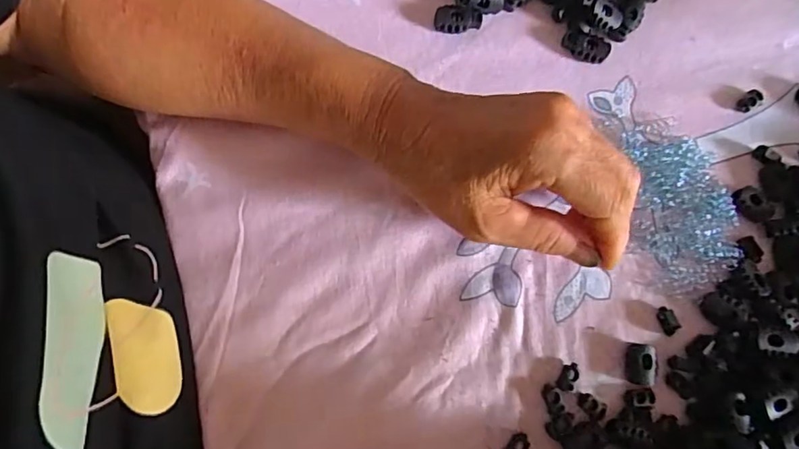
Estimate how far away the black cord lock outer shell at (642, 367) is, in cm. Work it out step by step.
Opposite edges: (641, 344), (641, 386)
Actual size ≈ 2.3 cm
Size in the image = 386 − 344 = 42 px
Focal length ≈ 540 px
Depth = focal length × actual size / size in the image = 540 × 2.3 / 42 = 29.6 cm
